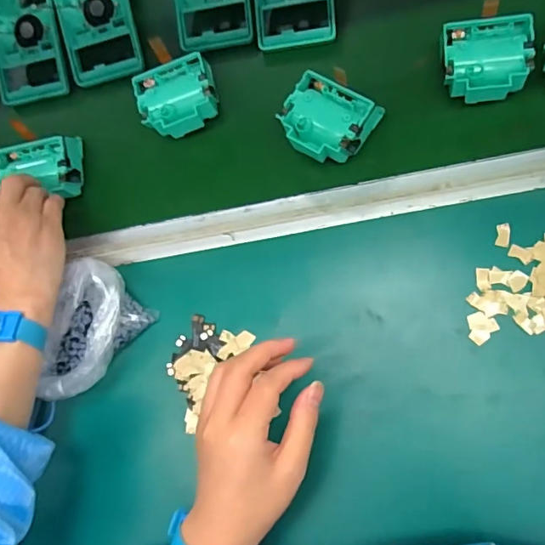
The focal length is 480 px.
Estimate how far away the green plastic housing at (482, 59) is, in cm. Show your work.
Edge pixels: (441, 54), (535, 54)
True span ≈ 8.5 cm
Span in the image = 535 − 441 = 94 px
Depth = focal length × true span / span in the image = 480 × 8.5 / 94 = 43.4 cm
